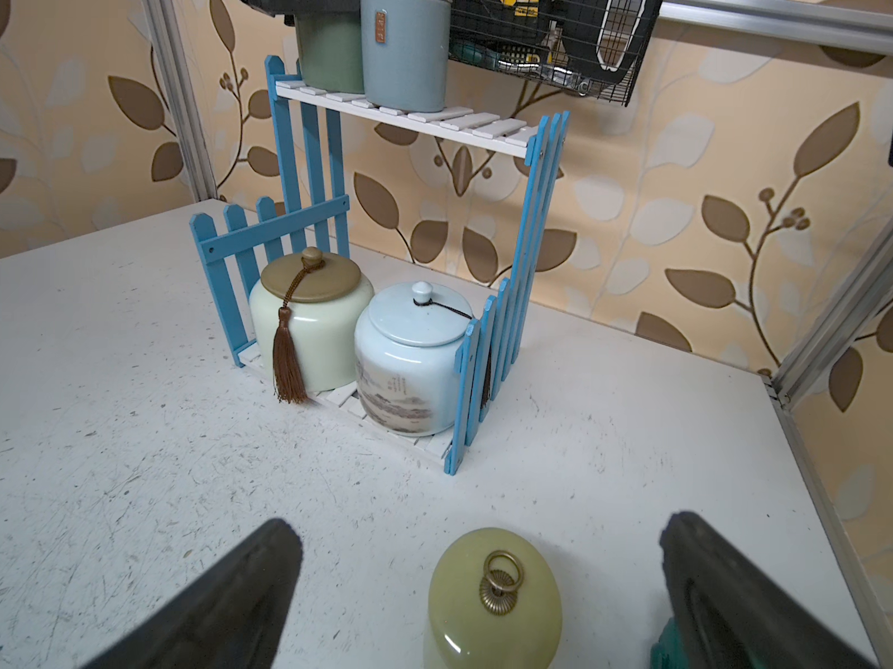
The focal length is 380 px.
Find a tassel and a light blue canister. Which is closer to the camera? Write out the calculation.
Tassel: pixel (285, 358), depth ≈ 36.6 cm
Light blue canister: pixel (404, 26), depth ≈ 31.1 cm
Compare the depths: 31.1 < 36.6
Closer to the camera: light blue canister
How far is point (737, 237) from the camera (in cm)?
54.4
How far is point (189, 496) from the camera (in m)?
0.327
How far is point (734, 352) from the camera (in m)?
0.619
